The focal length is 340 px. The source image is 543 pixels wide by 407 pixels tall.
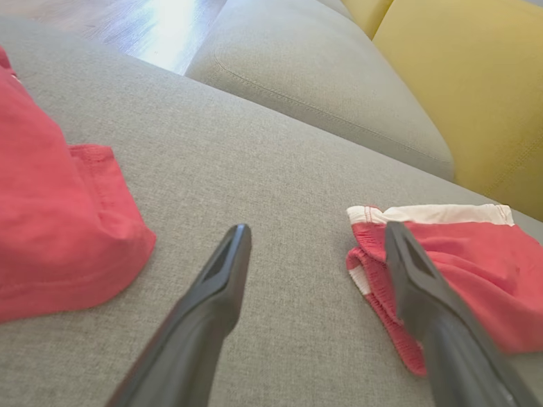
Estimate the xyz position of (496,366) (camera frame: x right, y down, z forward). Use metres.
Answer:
(0.041, 0.030, 0.056)

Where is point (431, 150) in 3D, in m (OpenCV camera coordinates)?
(0.319, -0.107, 0.643)

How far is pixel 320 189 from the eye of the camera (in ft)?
0.97

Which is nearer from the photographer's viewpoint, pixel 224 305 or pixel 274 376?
pixel 224 305

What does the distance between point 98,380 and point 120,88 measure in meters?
0.25

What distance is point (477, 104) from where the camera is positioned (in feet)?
2.35

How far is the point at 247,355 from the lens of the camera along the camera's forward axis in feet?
0.56

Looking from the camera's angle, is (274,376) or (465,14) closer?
(274,376)

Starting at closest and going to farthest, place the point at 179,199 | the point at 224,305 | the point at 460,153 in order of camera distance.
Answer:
the point at 224,305 → the point at 179,199 → the point at 460,153

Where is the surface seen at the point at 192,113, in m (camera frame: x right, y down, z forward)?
(-0.072, -0.083, 0.324)

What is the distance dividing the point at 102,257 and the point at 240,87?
1.477 feet

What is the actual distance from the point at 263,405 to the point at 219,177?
6.18 inches

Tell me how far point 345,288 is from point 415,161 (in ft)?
1.60

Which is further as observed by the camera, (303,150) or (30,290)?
(303,150)

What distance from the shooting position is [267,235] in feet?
0.76

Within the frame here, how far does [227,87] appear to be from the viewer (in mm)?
555

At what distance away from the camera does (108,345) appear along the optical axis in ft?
0.51

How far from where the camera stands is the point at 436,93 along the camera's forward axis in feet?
2.87

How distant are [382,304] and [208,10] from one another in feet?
6.90

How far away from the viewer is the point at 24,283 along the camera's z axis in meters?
0.15

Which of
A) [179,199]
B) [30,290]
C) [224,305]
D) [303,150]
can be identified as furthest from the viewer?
[303,150]

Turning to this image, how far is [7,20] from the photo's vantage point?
0.35 metres
